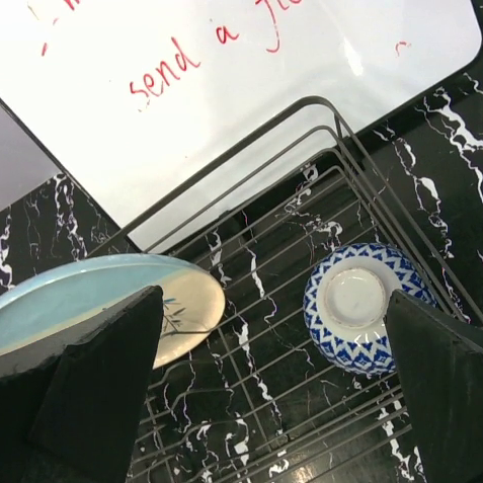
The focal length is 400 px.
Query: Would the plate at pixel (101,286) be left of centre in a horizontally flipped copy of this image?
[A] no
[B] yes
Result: [A]
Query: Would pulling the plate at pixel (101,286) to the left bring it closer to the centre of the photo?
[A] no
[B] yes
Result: [A]
